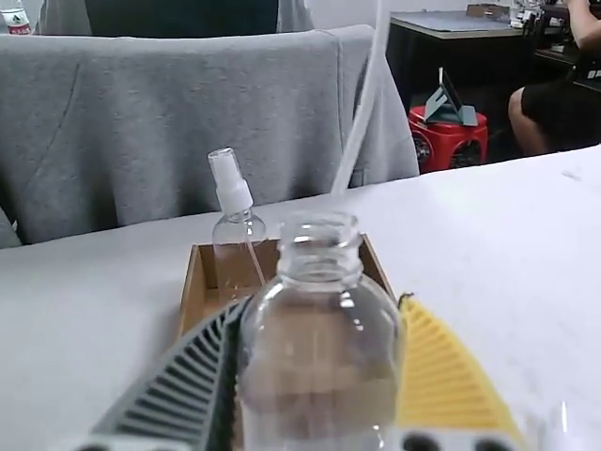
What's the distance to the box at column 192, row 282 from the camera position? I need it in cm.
35.2 centimeters.

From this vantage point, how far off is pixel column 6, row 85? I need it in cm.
39.5 centimeters.

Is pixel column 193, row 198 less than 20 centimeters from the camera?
No.

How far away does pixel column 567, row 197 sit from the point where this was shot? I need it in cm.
58.7 centimeters.

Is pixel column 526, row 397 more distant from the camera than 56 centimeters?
No.

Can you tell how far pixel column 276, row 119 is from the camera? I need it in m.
0.462 meters.

